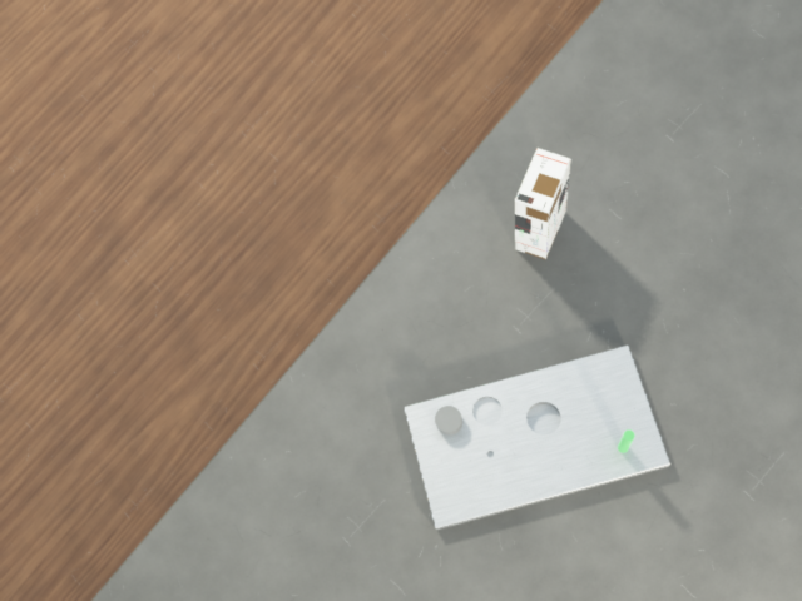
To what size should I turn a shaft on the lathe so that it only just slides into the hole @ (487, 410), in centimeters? 2.3 centimetres.
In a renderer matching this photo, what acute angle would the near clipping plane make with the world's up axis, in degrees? 69 degrees.
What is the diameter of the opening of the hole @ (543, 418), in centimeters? 2.7 centimetres.
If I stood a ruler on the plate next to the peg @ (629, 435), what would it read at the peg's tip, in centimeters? 4.7 centimetres.
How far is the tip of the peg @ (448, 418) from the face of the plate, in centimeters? 1.1 centimetres.
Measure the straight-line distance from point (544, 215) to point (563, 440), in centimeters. 17.5 centimetres.
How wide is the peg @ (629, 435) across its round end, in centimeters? 0.8 centimetres.
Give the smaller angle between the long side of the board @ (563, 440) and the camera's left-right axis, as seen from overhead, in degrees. 14 degrees.
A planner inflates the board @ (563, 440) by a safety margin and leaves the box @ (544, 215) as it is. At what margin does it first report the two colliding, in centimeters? 9.3 centimetres.
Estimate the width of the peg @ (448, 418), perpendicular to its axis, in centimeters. 2.1 centimetres.
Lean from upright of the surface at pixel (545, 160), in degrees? 90 degrees.
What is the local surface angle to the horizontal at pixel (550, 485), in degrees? 0 degrees.
